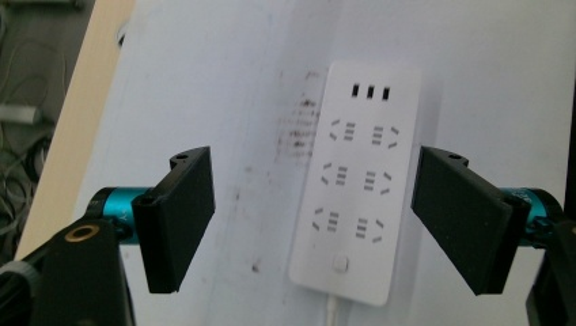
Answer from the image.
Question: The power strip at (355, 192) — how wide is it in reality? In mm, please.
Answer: Just about 85 mm.

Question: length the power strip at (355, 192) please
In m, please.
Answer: 0.213 m.

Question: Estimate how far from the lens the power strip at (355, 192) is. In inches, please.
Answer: Roughly 10.2 in from the viewpoint.

